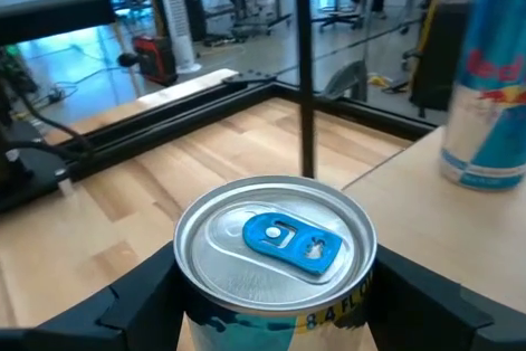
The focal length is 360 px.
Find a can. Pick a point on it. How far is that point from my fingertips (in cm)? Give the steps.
Where the fingertips would meet: pixel (277, 254), depth ≈ 10.9 cm
Can: pixel (275, 242), depth ≈ 9.4 cm
Ahead = object depth - fingertip depth = 9.4 - 10.9 = -1.5 cm
Right of the fingertips ≈ -0.2 cm
Down from the fingertips ≈ -0.6 cm
Distance = √(ahead² + right² + down²) = √((-1.5)² + (-0.2)² + (-0.6)²) = 1.6 cm
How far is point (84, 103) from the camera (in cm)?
309.9
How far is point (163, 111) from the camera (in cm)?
49.2
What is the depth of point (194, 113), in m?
0.467
